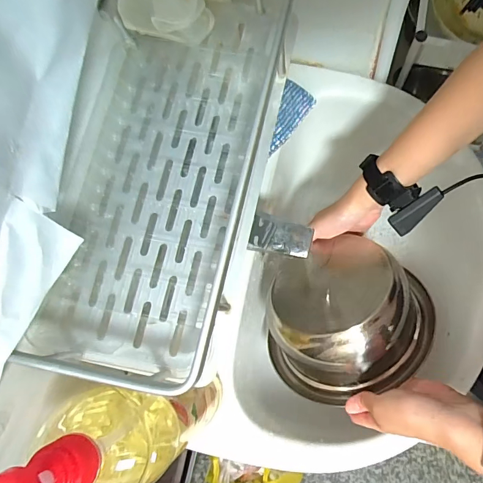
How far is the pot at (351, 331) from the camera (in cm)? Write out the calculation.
Edges: (343, 235), (343, 405)
Real size ≈ 20.6 cm
Size in pixels = 405 - 235 = 170 px
Focal length ≈ 370 px
Depth = focal length · real size / size in pixels = 370 · 20.6 / 170 = 44.8 cm
